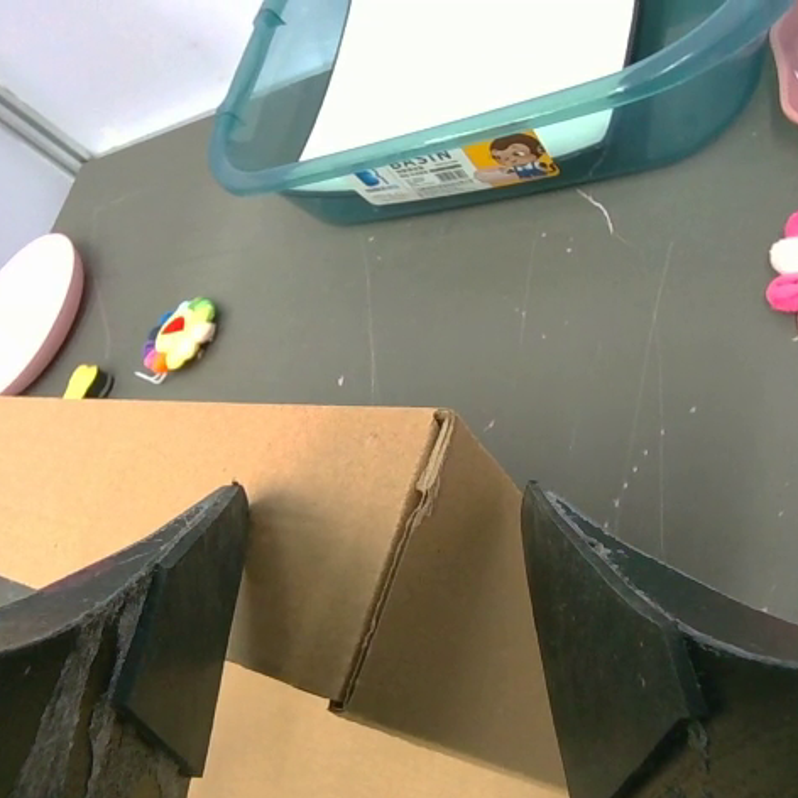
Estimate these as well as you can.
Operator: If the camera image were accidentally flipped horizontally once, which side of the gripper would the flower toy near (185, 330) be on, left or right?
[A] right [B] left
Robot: [A] right
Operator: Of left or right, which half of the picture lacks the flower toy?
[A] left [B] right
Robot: [B] right
